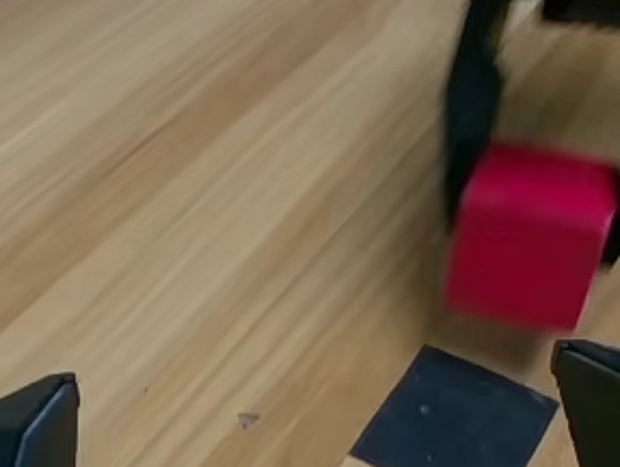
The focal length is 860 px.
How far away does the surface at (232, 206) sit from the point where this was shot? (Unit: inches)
14.0
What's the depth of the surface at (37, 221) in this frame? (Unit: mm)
347
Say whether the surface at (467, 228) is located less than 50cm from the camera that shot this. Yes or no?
yes
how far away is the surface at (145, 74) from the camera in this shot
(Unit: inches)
17.0
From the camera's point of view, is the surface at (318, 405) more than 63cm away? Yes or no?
no
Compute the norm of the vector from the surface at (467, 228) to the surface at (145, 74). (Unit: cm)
22.8
